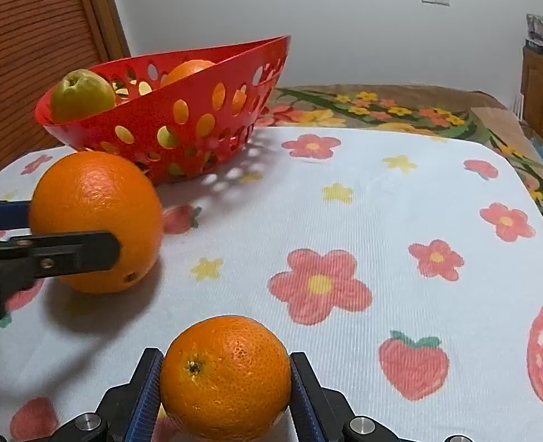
Question: what's the real distance the point at x=406, y=247 to the point at x=28, y=347
Answer in inches.
Answer: Looks like 9.6 inches.

Question: Quick check: how far is the point at x=166, y=331 from the point at x=10, y=33 in inches?
Answer: About 43.4 inches.

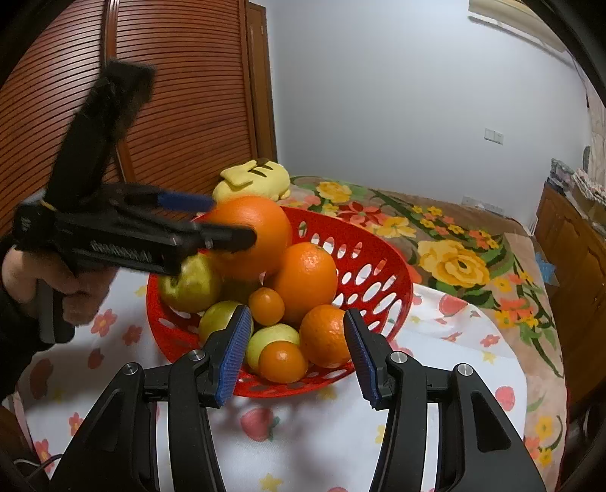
Question: what's the real distance the point at x=224, y=92 to the point at x=172, y=201
Answer in inches.
Answer: Looks like 39.3 inches.

Question: Quick check: how far is the point at x=268, y=115 from the point at x=377, y=302 in inches?
Answer: About 83.3 inches.

